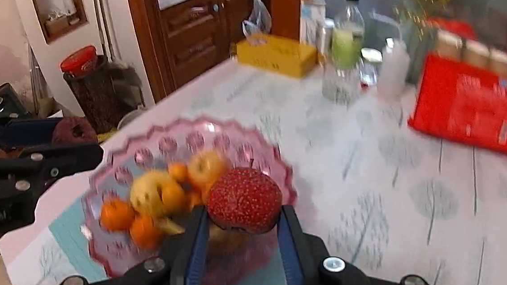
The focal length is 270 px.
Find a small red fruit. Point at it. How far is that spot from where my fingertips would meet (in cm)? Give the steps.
Where the fingertips would meet: pixel (244, 216), depth ≈ 12.9 cm
Small red fruit: pixel (245, 199), depth ≈ 10.8 cm
Forward = object depth − fingertip depth = 10.8 − 12.9 = -2.1 cm
Right of the fingertips ≈ 0.0 cm
Down from the fingertips ≈ -1.3 cm
Total distance = √(forward² + right² + down²) = √((-2.1)² + 0.0² + (-1.3)²) = 2.5 cm
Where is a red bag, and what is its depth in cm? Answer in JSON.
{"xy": [466, 104], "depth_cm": 38.1}
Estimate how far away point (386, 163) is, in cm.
41.7
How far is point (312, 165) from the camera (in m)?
0.427
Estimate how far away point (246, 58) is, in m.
0.667
